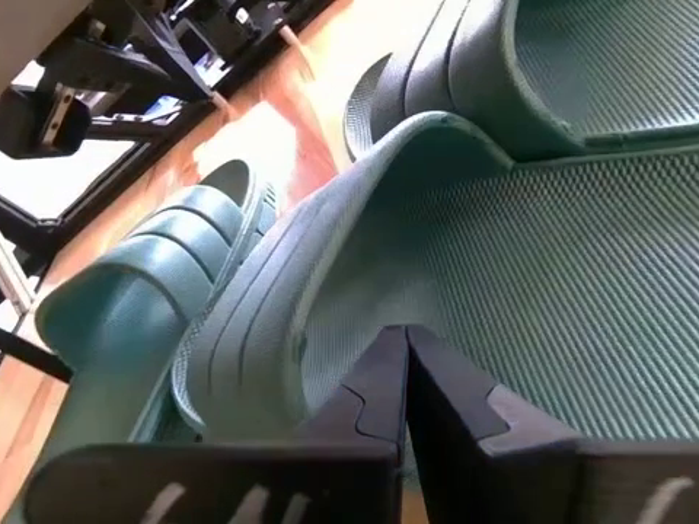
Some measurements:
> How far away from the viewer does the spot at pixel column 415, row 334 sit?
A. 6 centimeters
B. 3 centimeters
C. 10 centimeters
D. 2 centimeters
C
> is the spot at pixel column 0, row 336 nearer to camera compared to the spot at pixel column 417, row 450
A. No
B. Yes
A
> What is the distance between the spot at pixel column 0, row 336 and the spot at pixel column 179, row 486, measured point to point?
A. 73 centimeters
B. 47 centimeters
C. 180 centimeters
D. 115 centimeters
B
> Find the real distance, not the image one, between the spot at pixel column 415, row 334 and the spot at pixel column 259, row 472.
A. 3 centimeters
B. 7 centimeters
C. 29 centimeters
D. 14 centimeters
B
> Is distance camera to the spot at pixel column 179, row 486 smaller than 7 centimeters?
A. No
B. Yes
B
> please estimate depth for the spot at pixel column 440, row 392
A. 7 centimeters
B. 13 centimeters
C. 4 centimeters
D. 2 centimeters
A
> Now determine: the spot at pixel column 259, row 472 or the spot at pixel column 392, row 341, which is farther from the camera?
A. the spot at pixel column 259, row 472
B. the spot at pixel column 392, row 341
B
